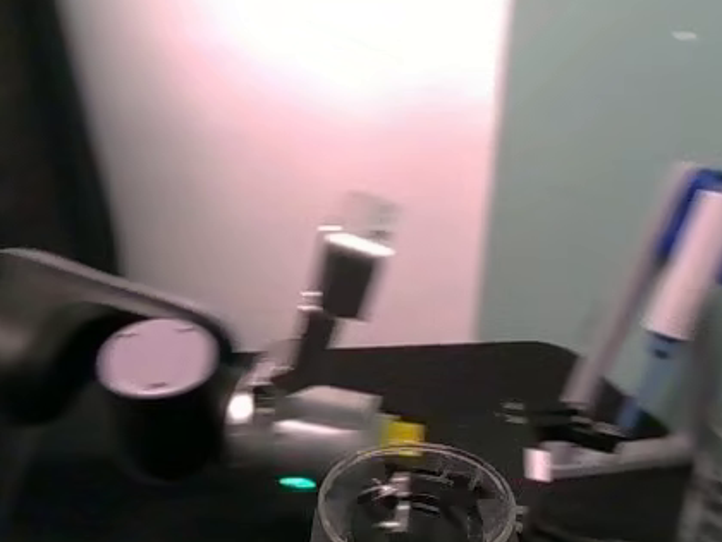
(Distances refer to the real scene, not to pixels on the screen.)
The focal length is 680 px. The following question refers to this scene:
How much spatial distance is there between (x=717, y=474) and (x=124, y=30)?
2.843 ft

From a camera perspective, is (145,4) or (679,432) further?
(145,4)

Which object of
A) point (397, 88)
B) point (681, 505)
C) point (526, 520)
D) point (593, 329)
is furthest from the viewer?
point (397, 88)

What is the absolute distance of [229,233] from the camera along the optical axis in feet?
3.421

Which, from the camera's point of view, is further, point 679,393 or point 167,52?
point 167,52

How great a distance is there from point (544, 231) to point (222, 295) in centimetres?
49.9

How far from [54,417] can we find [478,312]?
33.54 inches

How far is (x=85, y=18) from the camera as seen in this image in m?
0.912

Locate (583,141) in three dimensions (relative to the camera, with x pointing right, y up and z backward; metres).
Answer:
(0.274, 0.158, -0.833)

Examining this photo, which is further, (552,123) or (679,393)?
(552,123)

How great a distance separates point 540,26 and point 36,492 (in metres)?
0.816

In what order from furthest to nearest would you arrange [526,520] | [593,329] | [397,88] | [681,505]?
[397,88] → [593,329] → [681,505] → [526,520]

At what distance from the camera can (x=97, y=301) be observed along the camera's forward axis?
39.7cm

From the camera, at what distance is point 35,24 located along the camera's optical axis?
2.418 feet

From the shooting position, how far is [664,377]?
2.238 feet

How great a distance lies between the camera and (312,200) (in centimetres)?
105.0

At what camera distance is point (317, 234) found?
107.0cm

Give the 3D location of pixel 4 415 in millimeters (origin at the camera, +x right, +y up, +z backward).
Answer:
(-204, -83, -387)

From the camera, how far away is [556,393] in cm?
73.3

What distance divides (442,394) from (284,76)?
52.7cm

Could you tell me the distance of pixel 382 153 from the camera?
104.6cm

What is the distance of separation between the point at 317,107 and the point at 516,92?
0.292 m

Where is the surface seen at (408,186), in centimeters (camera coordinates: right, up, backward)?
(7.5, 13.1, -107.2)
